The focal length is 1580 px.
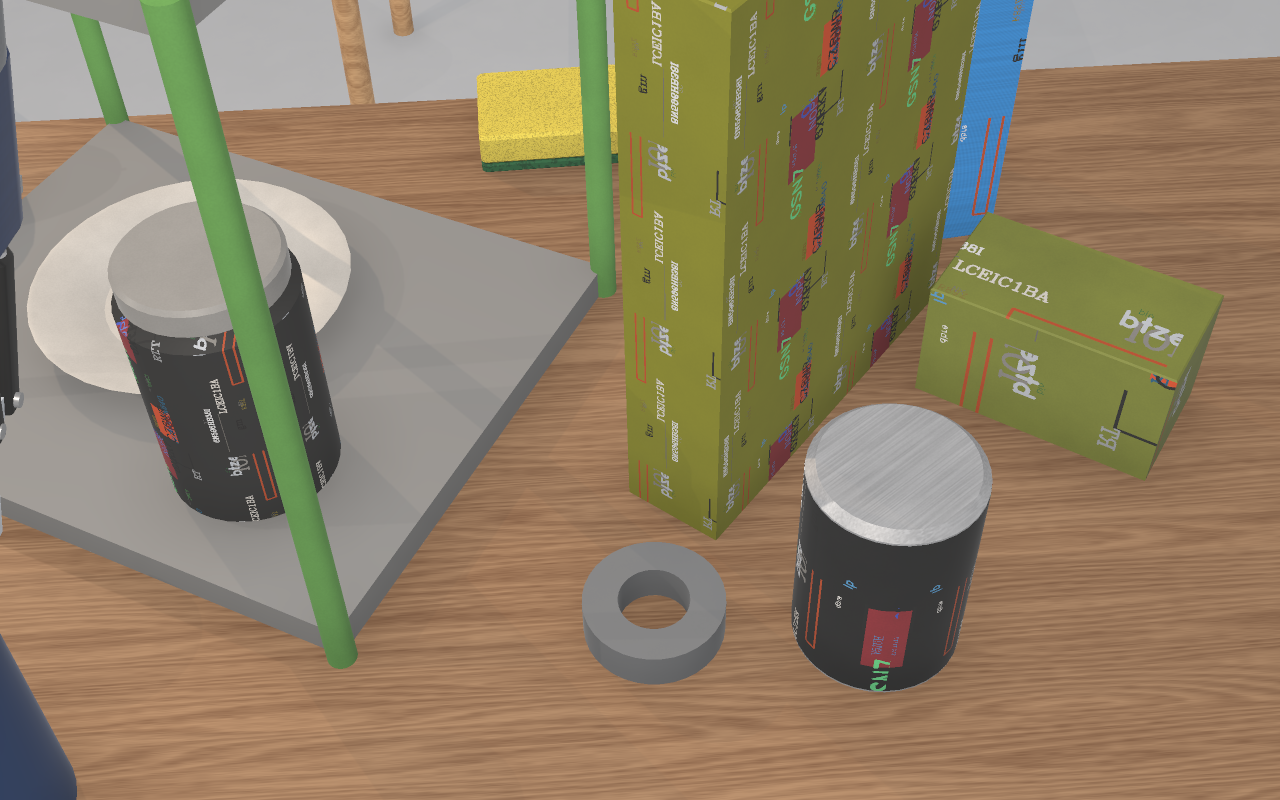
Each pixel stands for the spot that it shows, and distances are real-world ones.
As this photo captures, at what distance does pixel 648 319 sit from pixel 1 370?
290 mm

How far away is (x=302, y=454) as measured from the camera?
1.953 feet

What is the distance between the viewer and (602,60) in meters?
0.745

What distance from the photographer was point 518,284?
2.746 ft

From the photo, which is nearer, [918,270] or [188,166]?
[188,166]

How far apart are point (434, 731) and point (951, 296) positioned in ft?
1.027

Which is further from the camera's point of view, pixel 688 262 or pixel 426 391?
pixel 426 391

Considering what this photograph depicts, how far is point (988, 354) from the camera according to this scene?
2.492 feet

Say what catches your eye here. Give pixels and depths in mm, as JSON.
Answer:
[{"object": "box", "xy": [1065, 342], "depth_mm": 728}]

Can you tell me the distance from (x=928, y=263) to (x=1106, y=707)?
25.3 cm

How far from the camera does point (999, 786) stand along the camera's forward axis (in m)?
0.647

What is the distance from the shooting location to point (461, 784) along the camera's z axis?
652 millimetres

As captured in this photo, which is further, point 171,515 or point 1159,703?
point 171,515

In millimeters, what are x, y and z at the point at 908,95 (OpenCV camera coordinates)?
(118, -134, 692)

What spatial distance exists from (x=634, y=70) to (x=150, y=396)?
0.259 metres

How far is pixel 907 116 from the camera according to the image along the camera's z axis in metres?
0.702

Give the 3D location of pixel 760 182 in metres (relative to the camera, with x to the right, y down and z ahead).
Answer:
(0.046, -0.084, 0.606)

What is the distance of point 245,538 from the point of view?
72.2cm
